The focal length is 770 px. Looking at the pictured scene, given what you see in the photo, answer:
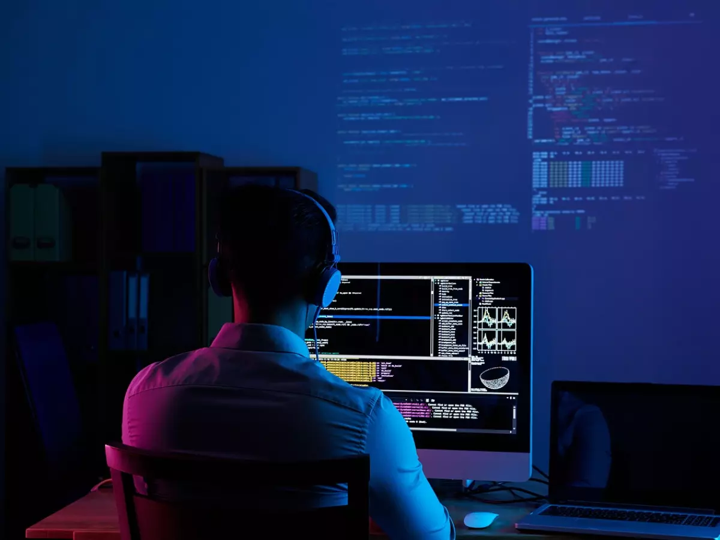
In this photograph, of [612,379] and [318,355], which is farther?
[612,379]

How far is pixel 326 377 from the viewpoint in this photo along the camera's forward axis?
1207mm

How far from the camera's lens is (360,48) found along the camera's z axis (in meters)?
3.40

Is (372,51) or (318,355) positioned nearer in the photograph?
(318,355)

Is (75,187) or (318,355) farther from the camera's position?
(75,187)

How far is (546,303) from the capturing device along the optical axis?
3.30 metres

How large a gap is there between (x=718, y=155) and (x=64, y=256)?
2807 millimetres

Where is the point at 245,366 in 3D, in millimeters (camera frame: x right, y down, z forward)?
(-183, 155, 1225)

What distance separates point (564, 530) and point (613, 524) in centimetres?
12

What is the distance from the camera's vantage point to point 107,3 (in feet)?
11.7

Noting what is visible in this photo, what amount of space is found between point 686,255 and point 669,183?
31 cm

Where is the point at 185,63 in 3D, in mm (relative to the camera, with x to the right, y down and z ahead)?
(-800, -946, 3518)

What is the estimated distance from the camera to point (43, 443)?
9.12 ft

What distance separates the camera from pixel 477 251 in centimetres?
334

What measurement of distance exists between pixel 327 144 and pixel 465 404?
1761 millimetres

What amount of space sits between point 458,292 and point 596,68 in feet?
5.54

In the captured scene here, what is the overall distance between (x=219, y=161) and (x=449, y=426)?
1902 mm

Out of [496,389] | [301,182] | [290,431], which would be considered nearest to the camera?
[290,431]

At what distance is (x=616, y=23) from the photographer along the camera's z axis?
3.22 metres

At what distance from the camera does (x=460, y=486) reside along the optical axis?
7.12 feet

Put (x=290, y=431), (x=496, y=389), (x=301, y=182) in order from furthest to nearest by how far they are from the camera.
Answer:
(x=301, y=182)
(x=496, y=389)
(x=290, y=431)

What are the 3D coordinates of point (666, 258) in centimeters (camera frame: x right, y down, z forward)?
(129, -5, 322)

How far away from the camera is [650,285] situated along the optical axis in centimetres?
323
